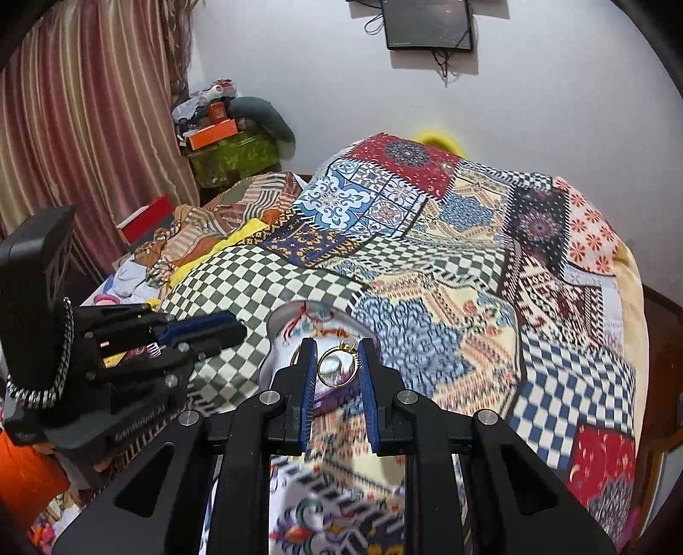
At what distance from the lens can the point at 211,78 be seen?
1413mm

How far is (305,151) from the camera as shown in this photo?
1.549m

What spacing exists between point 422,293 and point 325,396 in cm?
15.0

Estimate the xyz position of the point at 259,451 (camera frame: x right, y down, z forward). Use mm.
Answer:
(-19, 44, 56)

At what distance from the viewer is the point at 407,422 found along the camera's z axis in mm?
70

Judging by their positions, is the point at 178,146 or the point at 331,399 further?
the point at 178,146

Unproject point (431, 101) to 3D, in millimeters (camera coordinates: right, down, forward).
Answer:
(471, -858, 973)

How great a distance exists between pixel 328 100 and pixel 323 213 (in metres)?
1.178

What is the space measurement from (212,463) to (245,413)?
0.022 metres

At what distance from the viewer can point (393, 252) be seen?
1.223 feet

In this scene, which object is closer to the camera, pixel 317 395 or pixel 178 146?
pixel 317 395

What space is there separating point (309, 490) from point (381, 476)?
0.152 ft

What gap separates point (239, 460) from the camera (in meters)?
0.052

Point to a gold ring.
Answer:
(337, 366)

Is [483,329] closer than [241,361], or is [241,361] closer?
[483,329]

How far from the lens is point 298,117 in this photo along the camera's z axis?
54.63 inches

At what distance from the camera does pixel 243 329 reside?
169mm

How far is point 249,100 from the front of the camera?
121.4 cm
